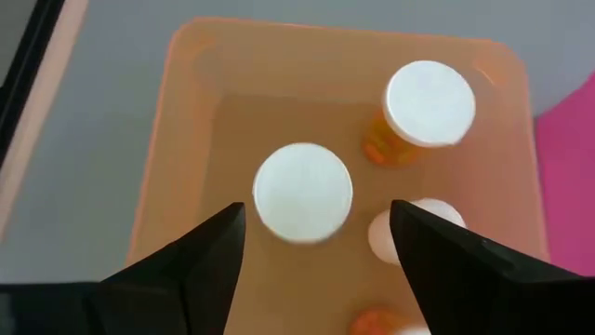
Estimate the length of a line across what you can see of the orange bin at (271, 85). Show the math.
Physical size: about 18.3 cm
Opposite edges: (146, 169), (539, 201)
Size in pixels = sqrt((539 - 146)^2 + (201 - 169)^2) = 394 px
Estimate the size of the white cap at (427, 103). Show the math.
Physical size: about 4.3 cm
Opposite edges: (384, 103), (474, 103)
Size in pixels = 474 - 384 = 90 px
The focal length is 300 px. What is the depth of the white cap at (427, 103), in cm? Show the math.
Depth = focal length * physical size / size in pixels = 300 * 4.3 / 90 = 14.3 cm
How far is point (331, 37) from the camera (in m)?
0.16
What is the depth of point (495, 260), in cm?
6.4
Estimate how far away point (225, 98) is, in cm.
21.3
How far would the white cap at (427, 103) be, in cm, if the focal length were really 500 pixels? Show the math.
Depth = focal length * physical size / size in pixels = 500 * 4.3 / 90 = 23.9 cm
